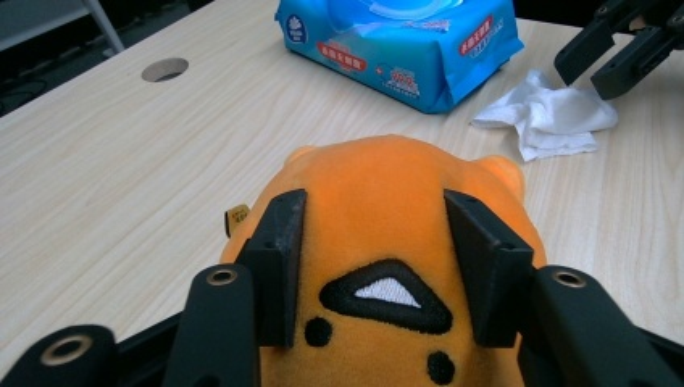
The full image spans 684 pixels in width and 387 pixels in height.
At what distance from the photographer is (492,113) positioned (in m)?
0.269

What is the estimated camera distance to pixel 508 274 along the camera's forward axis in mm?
72

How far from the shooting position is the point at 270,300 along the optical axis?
74 mm

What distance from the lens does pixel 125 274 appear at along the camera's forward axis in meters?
0.212

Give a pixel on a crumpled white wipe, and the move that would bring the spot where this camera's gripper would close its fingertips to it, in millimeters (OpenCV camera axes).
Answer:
(549, 116), offset (134, -61, 128)

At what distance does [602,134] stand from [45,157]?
0.445 m

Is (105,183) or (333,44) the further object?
(333,44)

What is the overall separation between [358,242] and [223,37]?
15.78 inches

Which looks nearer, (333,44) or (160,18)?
(333,44)

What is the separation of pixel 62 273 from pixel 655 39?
38.7cm

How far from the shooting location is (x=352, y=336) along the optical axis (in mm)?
81

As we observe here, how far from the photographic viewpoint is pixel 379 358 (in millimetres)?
79

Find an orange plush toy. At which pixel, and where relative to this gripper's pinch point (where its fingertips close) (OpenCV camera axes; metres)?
(387, 183), offset (0.003, -0.010, -0.017)

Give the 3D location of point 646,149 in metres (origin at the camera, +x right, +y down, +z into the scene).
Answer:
(0.218, -0.032, 0.249)

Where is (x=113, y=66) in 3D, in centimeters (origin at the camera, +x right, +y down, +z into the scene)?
(-25.2, -14.0, 38.4)

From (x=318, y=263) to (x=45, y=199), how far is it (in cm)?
27.4

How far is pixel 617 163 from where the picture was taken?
0.242m

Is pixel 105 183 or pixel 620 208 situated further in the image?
pixel 105 183

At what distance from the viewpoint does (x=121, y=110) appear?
32.7 cm
